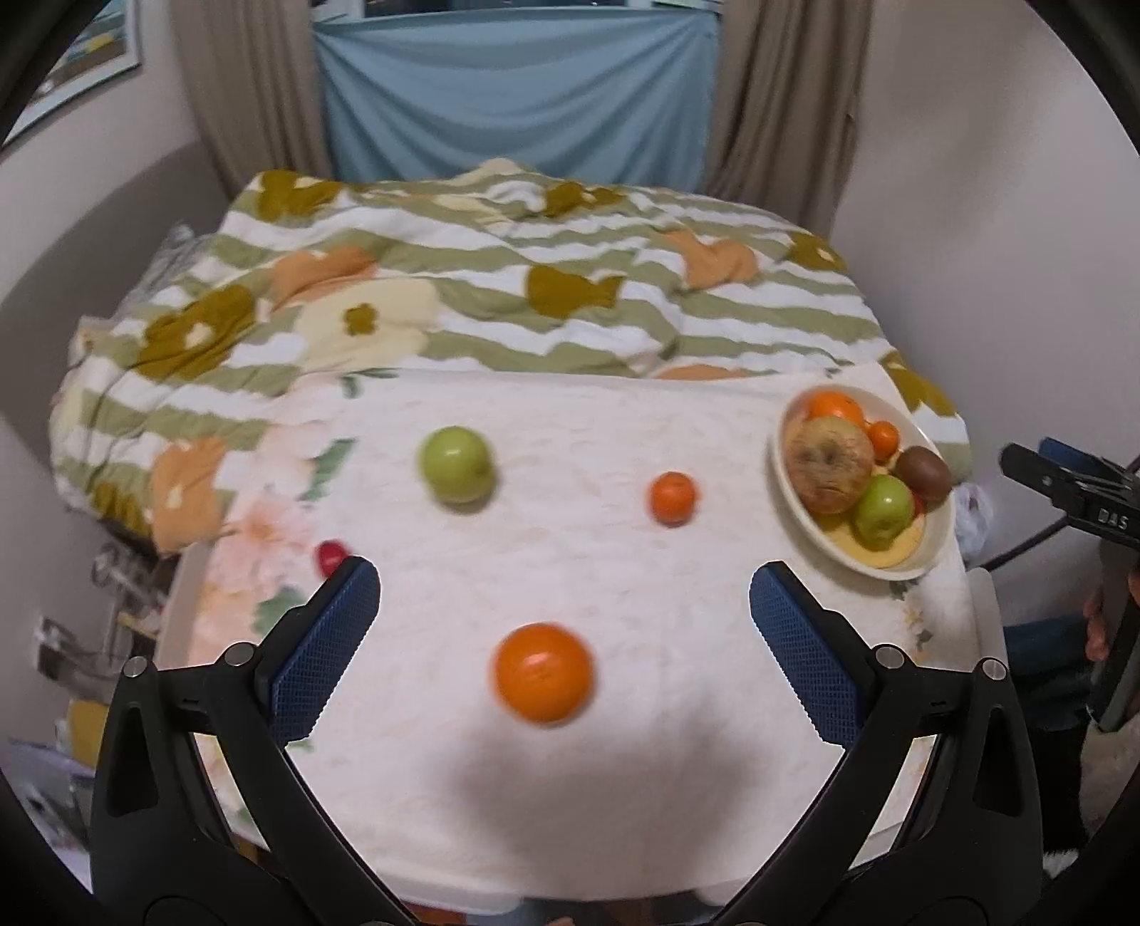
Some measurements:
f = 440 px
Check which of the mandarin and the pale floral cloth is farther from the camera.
The farther one is the mandarin.
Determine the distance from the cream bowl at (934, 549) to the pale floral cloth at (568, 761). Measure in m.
approx 0.322 metres
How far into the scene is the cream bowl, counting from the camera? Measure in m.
About 0.259 metres.
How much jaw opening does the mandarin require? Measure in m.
About 0.037 metres.
